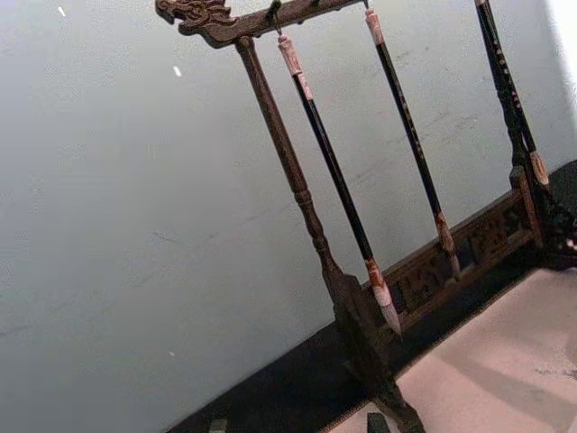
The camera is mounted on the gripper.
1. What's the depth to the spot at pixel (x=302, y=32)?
0.410 meters
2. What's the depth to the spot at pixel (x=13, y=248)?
0.343 meters
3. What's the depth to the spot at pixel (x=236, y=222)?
0.415 meters
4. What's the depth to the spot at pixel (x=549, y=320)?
0.340 meters
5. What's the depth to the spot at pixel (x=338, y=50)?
0.427 meters
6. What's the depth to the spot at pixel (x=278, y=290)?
0.443 meters
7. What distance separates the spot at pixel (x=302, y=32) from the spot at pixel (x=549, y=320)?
0.398 meters
